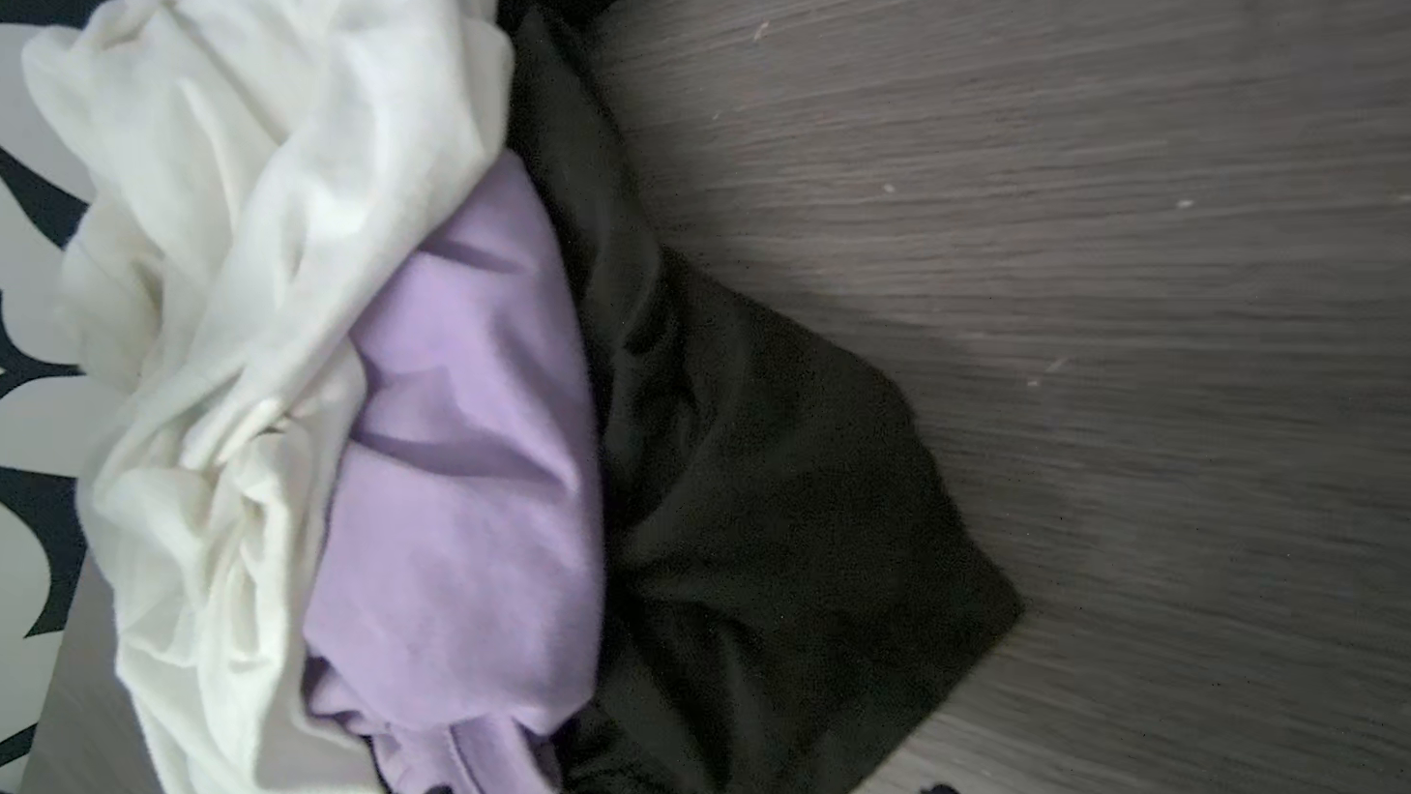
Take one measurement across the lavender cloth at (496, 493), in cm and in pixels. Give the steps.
True size ≈ 6.5 cm
Edge pixels: (338, 474), (599, 506)
Size in the image = √((599 − 338)² + (506 − 474)²) = 263 px
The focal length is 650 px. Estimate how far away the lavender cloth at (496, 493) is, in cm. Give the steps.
Depth = focal length × true size ÷ size in the image = 650 × 6.5 ÷ 263 = 16.1 cm
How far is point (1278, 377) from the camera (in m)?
0.126
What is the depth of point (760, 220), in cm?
19.6
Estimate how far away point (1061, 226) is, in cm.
15.1
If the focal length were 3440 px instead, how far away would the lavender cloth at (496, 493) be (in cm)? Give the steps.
Depth = focal length × true size ÷ size in the image = 3440 × 6.5 ÷ 263 = 85.0 cm
